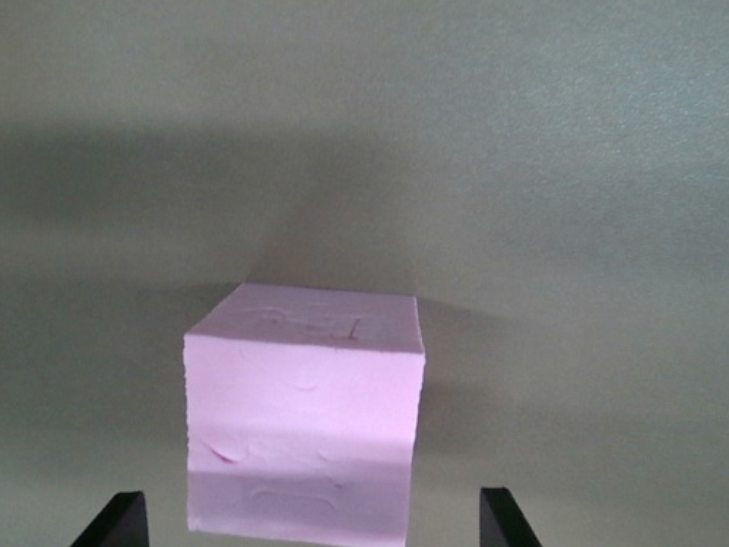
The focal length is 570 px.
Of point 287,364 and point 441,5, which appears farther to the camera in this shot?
point 441,5

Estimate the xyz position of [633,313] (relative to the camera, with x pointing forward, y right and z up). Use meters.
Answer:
(0.194, 0.092, -0.014)

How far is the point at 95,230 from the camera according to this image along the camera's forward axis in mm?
197

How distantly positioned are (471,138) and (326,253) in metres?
0.061

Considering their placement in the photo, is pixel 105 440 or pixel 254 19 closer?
pixel 254 19

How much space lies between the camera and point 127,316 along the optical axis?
203 millimetres

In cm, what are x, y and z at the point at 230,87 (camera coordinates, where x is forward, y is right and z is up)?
(18.4, -4.4, 6.0)

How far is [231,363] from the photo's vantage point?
14.9 cm

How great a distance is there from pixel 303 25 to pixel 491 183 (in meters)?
0.078

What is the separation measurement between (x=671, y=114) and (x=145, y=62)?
16.8 cm

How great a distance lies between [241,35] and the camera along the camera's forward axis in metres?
0.181

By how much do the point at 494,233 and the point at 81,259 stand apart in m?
0.145

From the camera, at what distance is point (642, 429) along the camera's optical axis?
0.668ft

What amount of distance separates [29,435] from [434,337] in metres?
0.163

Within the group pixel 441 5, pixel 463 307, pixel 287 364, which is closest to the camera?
pixel 287 364

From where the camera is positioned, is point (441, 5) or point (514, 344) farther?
point (514, 344)

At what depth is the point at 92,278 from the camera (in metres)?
0.201

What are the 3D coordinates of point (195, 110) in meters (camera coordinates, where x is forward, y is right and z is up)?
(0.186, -0.056, 0.054)

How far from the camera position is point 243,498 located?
6.13 inches

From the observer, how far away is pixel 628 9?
17.3 cm

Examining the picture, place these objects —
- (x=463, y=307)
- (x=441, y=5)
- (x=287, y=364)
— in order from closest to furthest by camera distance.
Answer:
1. (x=287, y=364)
2. (x=441, y=5)
3. (x=463, y=307)

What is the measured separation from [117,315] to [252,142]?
80mm

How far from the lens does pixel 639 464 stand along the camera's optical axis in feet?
0.678
